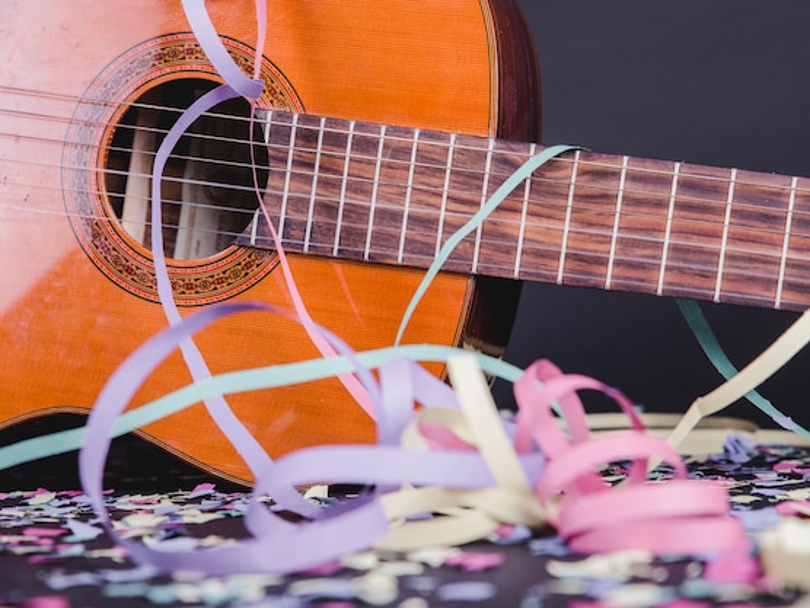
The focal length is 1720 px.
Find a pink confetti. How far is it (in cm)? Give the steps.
Pixel: (475, 560)
Endpoints: (446, 562), (503, 560)
Span in pixels = √((503 - 446)² + (562 - 560)²) = 57 px
True span ≈ 2.0 cm
Distance from the camera = focal length × true span / span in pixels = 1720 × 2.0 / 57 = 60.4 cm
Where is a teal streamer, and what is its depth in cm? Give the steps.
Pixel: (475, 223)
Endpoints: (395, 343), (551, 146)
Span in pixels = √((551 - 395)² + (343 - 146)²) = 251 px
True span ≈ 11.3 cm
Distance from the camera = focal length × true span / span in pixels = 1720 × 11.3 / 251 = 77.4 cm
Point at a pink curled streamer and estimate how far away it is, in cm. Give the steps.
Pixel: (628, 502)
Endpoints: (514, 388), (742, 551)
Span in pixels = √((742 - 514)² + (551 - 388)²) = 280 px
True span ≈ 10.1 cm
Distance from the camera = focal length × true span / span in pixels = 1720 × 10.1 / 280 = 62.0 cm
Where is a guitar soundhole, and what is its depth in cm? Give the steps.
Pixel: (187, 178)
Endpoints: (163, 38), (181, 304)
Span in pixels = √((181 - 163)² + (304 - 38)²) = 267 px
True span ≈ 12.7 cm
Distance from the camera = focal length × true span / span in pixels = 1720 × 12.7 / 267 = 81.8 cm
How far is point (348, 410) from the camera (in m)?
0.79
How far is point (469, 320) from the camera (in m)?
0.78
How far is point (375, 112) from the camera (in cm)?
80.1
